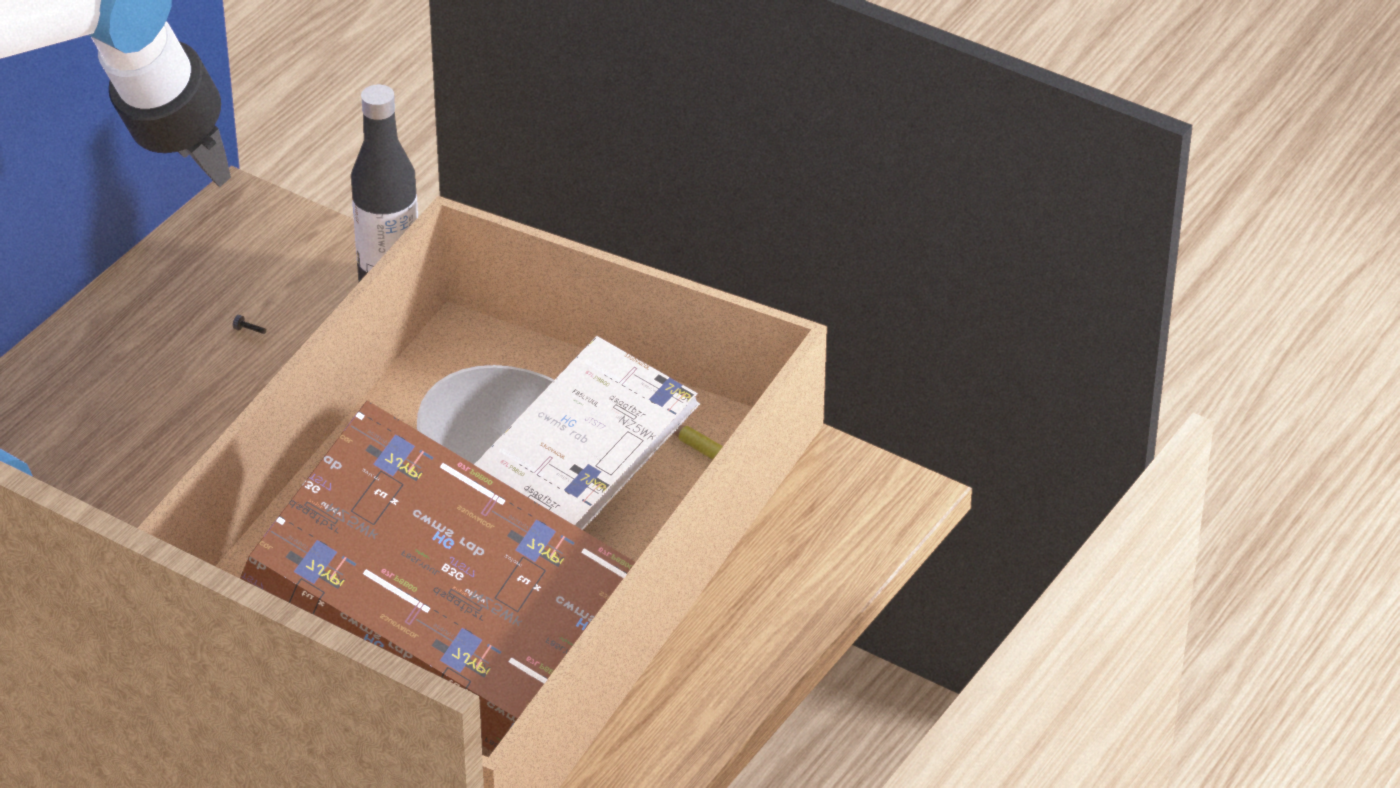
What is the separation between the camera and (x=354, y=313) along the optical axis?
3382mm

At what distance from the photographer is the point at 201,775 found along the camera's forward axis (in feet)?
9.44

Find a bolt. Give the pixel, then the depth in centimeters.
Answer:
(242, 323), 352.0 centimeters

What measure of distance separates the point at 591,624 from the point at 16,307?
736 millimetres

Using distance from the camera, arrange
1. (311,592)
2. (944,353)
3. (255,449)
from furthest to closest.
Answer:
(944,353), (255,449), (311,592)

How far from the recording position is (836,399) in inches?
155.75

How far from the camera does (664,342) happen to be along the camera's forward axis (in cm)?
344.8

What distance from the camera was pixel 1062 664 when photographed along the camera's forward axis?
10.048 ft

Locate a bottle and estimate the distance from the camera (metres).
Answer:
(380, 181), 3.453 metres

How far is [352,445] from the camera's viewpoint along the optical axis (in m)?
3.19

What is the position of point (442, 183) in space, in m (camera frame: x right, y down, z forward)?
(-0.282, -0.230, 4.117)

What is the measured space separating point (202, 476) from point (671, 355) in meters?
0.48

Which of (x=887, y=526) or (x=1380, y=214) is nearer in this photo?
(x=887, y=526)

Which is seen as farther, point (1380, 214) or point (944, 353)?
point (1380, 214)

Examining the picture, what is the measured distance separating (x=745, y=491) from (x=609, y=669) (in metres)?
0.25

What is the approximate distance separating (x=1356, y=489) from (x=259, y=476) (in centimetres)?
156.2

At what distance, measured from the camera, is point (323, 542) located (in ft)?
10.22

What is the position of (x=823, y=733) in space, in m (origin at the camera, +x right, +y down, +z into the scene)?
(0.134, 0.368, 4.078)

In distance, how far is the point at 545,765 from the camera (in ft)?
10.03
